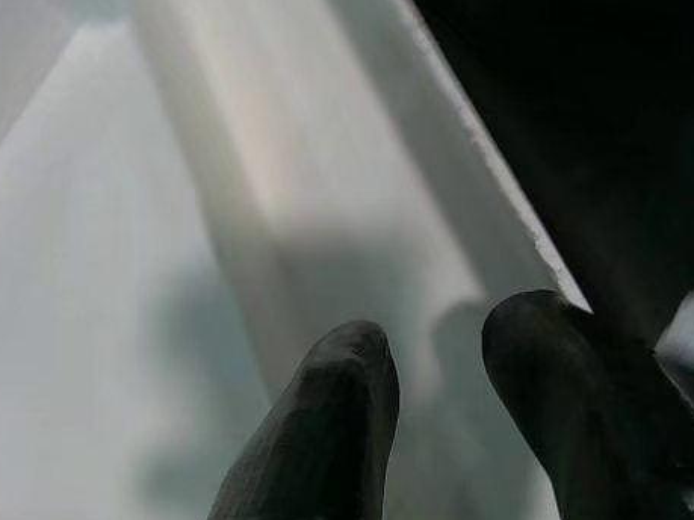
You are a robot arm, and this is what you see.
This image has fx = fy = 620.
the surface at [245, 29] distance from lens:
19 cm.
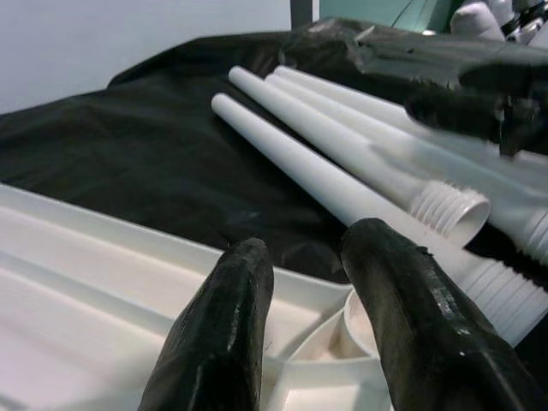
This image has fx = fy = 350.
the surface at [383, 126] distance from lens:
29 cm.
